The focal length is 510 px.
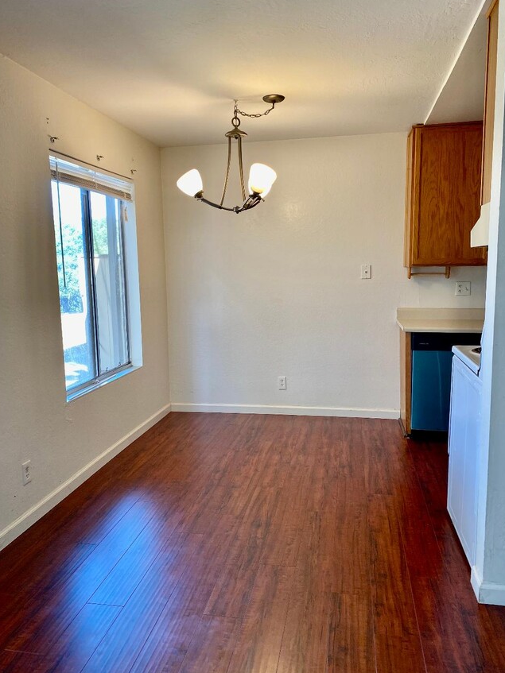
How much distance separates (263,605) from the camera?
78.3 inches

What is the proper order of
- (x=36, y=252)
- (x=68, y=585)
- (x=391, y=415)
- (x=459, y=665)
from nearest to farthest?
1. (x=459, y=665)
2. (x=68, y=585)
3. (x=36, y=252)
4. (x=391, y=415)

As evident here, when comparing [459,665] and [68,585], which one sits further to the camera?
[68,585]

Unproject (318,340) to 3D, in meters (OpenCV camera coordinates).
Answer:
(0.56, 0.03, 4.34)

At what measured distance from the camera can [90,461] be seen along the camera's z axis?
3.26 m

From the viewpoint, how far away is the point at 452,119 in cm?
353

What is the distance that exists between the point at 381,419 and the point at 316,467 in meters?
1.18

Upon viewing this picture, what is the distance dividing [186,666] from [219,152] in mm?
3697

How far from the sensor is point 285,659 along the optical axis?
5.60 ft

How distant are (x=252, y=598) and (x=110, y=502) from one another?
1189mm

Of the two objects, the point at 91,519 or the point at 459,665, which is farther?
the point at 91,519

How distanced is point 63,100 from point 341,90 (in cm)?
160

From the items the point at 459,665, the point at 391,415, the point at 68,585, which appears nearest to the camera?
the point at 459,665

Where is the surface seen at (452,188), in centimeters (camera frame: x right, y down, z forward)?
(144, -107, 367)

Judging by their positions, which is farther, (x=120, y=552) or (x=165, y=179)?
(x=165, y=179)

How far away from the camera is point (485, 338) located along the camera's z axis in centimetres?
193

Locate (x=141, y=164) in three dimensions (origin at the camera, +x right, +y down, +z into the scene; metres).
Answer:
(-0.87, -1.36, 4.00)

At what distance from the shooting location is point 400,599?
200cm

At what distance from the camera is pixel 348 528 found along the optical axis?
2545mm

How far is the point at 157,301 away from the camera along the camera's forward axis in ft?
14.3

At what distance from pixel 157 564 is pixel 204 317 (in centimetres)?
254

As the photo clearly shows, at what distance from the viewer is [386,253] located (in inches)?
163

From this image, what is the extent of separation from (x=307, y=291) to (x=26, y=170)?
240cm
